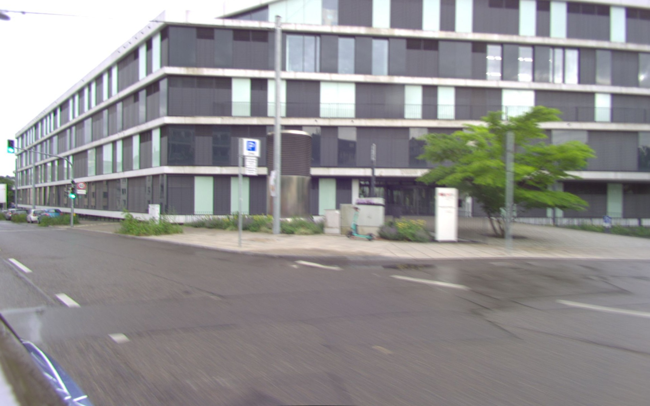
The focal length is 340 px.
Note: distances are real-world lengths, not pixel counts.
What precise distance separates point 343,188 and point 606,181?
855 inches

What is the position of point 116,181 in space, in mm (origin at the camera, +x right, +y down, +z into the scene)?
(-19659, -1877, 32646)

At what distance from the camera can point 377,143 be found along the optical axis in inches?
1004

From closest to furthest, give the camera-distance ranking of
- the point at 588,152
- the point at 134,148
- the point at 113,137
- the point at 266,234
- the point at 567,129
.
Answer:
the point at 588,152, the point at 266,234, the point at 567,129, the point at 134,148, the point at 113,137

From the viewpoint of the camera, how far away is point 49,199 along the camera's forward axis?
52.2 meters

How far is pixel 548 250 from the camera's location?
11.3 meters

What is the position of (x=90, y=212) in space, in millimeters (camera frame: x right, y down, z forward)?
(-25016, 1182, 36882)

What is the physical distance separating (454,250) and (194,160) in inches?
803

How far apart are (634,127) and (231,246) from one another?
30.6 meters

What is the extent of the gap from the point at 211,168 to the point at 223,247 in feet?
47.7

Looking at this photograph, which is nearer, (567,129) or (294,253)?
(294,253)

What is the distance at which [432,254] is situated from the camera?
10.3m

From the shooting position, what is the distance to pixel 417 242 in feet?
41.3

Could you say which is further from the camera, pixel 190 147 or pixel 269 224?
pixel 190 147

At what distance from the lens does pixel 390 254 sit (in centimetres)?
1005

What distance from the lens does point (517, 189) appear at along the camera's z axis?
1358 cm

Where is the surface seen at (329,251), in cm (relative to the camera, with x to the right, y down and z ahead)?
(30, 147, 1027)

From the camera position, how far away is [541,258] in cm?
962

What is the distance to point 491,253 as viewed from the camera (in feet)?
34.0

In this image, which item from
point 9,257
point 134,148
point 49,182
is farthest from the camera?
point 49,182

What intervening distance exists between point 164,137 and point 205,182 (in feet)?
14.7

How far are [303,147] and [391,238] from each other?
8328 mm

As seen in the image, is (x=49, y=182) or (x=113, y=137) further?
(x=49, y=182)
